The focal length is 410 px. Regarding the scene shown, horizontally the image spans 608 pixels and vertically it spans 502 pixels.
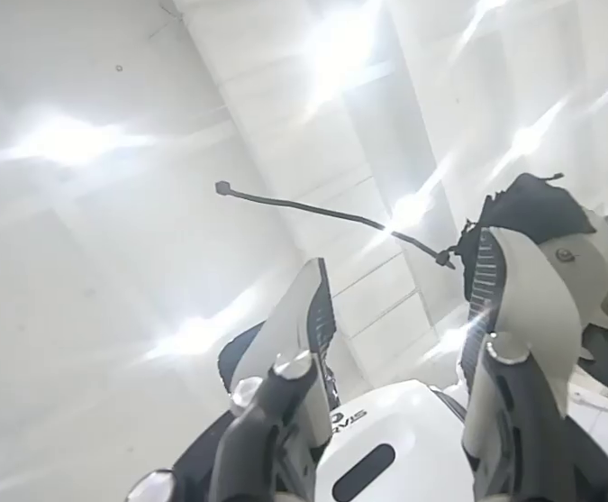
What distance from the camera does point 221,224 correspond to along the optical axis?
2.775 m

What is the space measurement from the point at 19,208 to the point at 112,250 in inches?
16.79

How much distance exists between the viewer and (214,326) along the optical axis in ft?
9.315

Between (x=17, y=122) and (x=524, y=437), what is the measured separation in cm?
273.4

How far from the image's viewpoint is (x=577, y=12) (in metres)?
3.303

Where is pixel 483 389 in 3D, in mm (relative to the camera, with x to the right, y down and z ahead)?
(41, 32, 84)

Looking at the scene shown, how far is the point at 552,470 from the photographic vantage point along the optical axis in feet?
0.205

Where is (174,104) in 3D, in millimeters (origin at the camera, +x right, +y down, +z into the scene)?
(-698, -842, 2558)

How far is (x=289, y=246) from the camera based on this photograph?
9.891 feet

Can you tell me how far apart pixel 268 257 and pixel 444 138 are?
1.652 meters

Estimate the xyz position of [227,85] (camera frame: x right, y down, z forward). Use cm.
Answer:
(-39.2, -93.2, 243.6)

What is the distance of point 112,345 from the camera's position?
103.72 inches

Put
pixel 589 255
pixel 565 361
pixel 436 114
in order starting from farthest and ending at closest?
1. pixel 436 114
2. pixel 589 255
3. pixel 565 361

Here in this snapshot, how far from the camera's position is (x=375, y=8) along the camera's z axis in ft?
8.872

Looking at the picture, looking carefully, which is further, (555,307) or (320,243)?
(320,243)

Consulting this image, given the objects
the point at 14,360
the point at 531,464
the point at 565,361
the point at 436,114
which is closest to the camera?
the point at 531,464

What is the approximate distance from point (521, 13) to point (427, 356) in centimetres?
309.9

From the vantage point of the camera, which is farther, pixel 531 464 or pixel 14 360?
pixel 14 360

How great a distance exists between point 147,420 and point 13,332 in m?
0.892

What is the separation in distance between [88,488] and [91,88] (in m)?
2.281

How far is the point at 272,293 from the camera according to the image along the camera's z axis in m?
2.980

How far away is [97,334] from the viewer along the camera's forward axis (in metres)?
2.603

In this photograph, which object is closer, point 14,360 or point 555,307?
point 555,307
